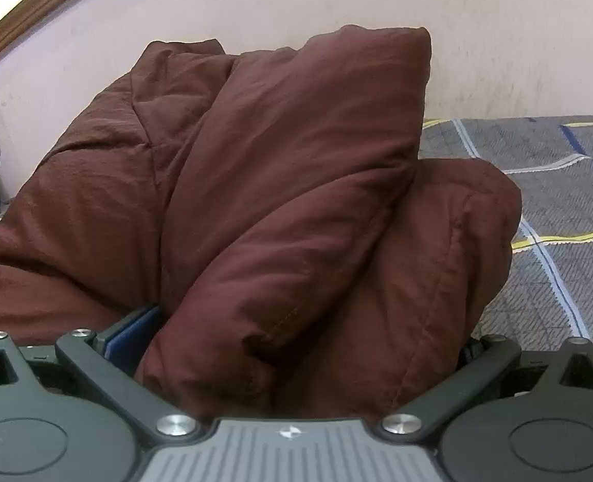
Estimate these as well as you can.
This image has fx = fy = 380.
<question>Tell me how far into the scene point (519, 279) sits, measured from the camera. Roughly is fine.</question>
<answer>Around 17 centimeters.</answer>
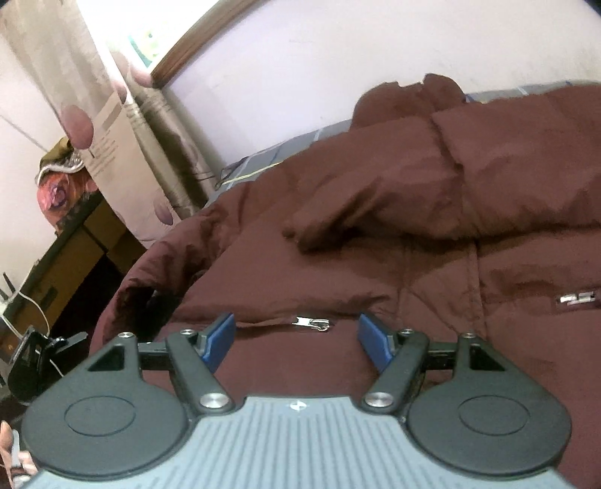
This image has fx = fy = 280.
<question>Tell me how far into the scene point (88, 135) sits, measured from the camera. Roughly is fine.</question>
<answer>Around 49 centimeters.</answer>
